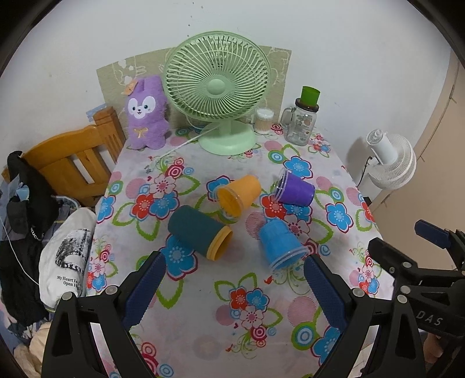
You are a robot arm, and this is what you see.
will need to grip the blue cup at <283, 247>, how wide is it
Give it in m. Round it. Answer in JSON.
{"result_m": 0.06}

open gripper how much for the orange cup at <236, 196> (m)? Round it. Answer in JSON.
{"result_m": 0.06}

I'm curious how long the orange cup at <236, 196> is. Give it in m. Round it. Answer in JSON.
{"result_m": 0.09}

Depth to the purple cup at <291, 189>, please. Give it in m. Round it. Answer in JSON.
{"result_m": 0.35}

